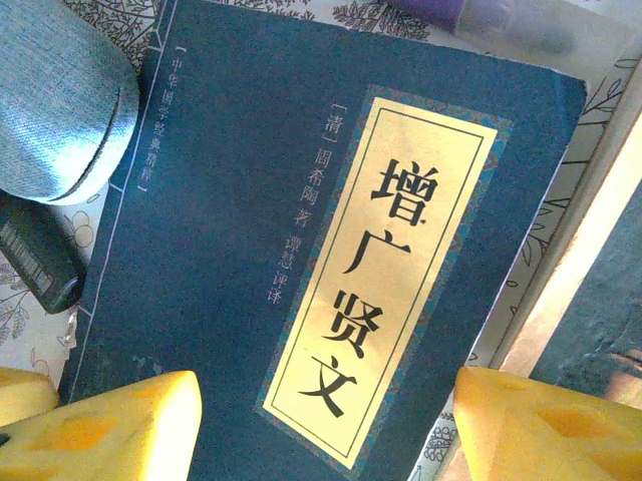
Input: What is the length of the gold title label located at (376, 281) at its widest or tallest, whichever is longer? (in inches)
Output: 4 in.
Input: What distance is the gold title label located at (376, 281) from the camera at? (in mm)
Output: 99 mm.
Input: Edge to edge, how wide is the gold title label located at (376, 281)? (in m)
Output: 0.03 m.
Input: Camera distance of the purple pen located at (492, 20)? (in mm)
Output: 100 mm.
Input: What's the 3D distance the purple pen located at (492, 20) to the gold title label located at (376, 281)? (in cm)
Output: 7 cm.
